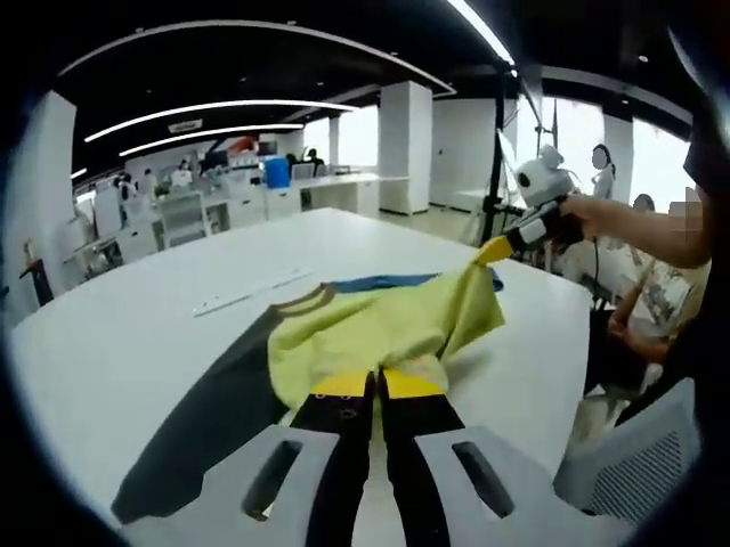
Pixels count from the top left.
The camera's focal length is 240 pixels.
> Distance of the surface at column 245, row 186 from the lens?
about 202.6 cm
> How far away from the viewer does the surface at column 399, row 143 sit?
about 408.2 cm
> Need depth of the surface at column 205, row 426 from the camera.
about 18.0 cm
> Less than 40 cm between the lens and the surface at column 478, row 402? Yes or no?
yes
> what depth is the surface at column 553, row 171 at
about 23.0 cm
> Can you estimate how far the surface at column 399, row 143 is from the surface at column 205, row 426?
about 468.9 cm
